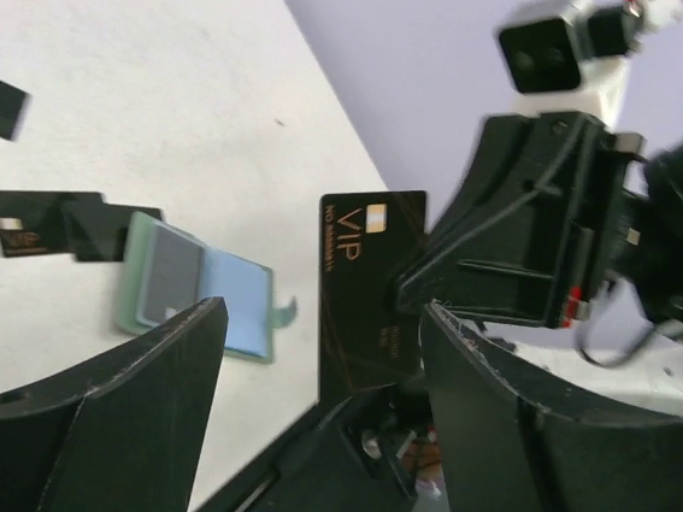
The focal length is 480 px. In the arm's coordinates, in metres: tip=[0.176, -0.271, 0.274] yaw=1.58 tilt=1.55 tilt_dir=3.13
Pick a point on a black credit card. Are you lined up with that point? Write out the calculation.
Black credit card: at (372, 233)
Going straight down, the gripper lands at: (38, 456)
Gap right in the image ~ 0.022 m
Gap up in the image ~ 0.044 m
Image right, in the arm's axes = (cos(yaw), sin(yaw)) = (cos(1.58), sin(1.58)) = (-0.009, 1.000)
Image up, in the arm's axes = (-sin(yaw), cos(yaw)) = (-1.000, -0.009)
Move = gap right * image right + gap up * image up = 0.022 * (-0.009, 1.000) + 0.044 * (-1.000, -0.009) = (-0.044, 0.022) m
New position = tip + move = (0.176, -0.271) + (-0.044, 0.022) = (0.132, -0.249) m
Length of the move = sqrt((-0.044)**2 + 0.022**2) = 0.049 m
Lined up (within 0.02 m)? 0.049 >= 0.02, so no
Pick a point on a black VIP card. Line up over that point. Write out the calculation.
Black VIP card: at (30, 227)
Going straight down, the gripper lands at: (38, 456)
Gap right in the image ~ -0.065 m
Gap up in the image ~ 0.149 m
Image right, in the arm's axes = (cos(yaw), sin(yaw)) = (cos(1.58), sin(1.58)) = (-0.009, 1.000)
Image up, in the arm's axes = (-sin(yaw), cos(yaw)) = (-1.000, -0.009)
Move = gap right * image right + gap up * image up = -0.065 * (-0.009, 1.000) + 0.149 * (-1.000, -0.009) = (-0.148, -0.066) m
New position = tip + move = (0.176, -0.271) + (-0.148, -0.066) = (0.028, -0.337) m
Length of the move = sqrt((-0.148)**2 + (-0.066)**2) = 0.162 m
Lined up to begin with (within 0.02 m)? 0.162 >= 0.02, so no
